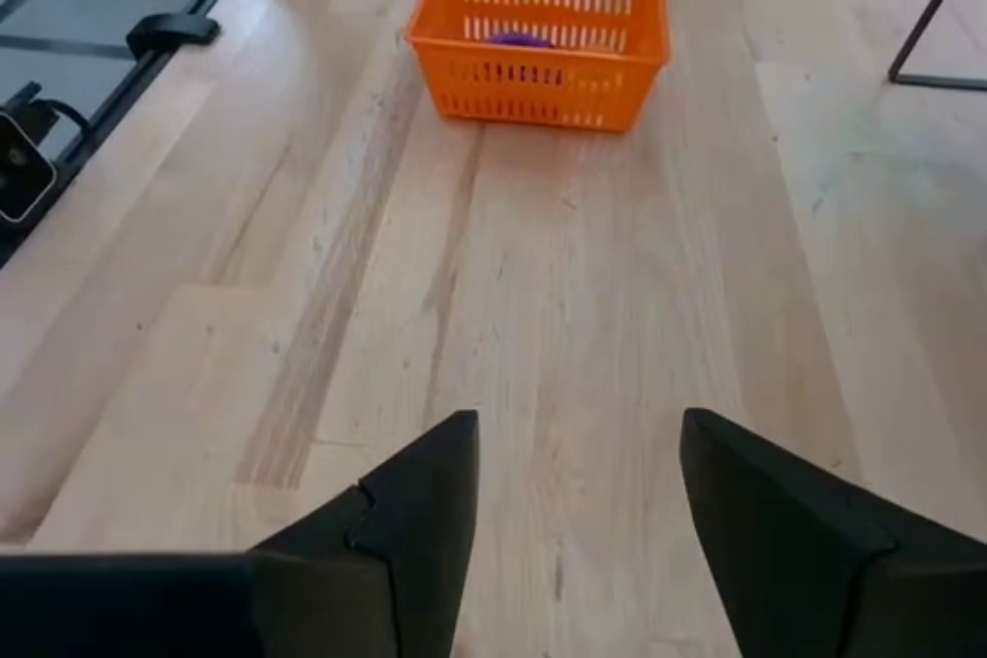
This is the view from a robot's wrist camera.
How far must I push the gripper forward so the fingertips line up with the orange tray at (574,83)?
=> around 28.1 cm
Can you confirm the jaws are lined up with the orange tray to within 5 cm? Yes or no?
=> no
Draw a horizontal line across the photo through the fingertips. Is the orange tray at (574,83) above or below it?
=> above
